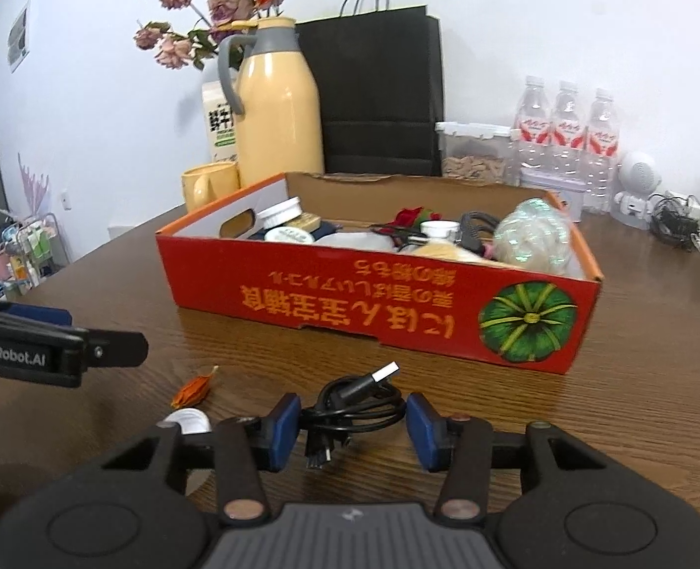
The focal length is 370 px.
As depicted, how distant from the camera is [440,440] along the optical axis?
0.299 ft

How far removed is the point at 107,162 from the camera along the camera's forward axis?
1054mm

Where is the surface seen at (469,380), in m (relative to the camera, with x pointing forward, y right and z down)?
(0.212, 0.073, 0.058)

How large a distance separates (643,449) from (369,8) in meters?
0.766

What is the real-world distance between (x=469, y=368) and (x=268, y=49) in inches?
20.10

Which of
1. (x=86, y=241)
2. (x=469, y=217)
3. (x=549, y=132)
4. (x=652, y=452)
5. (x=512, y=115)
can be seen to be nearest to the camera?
(x=652, y=452)

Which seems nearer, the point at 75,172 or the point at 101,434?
the point at 101,434

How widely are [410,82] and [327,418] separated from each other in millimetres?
543

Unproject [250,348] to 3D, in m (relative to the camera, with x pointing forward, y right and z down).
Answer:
(0.252, -0.071, 0.045)

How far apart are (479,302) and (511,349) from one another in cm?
4.0

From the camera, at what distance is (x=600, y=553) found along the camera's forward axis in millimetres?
35

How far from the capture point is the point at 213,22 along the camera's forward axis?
1.581ft

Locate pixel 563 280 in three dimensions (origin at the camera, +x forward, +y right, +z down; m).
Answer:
(0.178, 0.117, -0.004)

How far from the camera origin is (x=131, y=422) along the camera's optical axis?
0.189 m

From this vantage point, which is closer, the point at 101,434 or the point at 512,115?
the point at 101,434

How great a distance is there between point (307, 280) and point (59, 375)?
0.534 ft

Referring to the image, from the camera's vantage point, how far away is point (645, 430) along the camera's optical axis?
155 millimetres

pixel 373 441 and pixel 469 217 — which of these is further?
pixel 469 217

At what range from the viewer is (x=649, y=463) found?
135 millimetres

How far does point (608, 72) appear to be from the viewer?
17.55 inches

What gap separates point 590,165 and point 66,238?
6.602ft

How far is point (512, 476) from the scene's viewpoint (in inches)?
5.63

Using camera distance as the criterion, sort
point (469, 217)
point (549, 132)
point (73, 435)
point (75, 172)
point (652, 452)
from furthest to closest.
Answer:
point (75, 172)
point (549, 132)
point (469, 217)
point (73, 435)
point (652, 452)
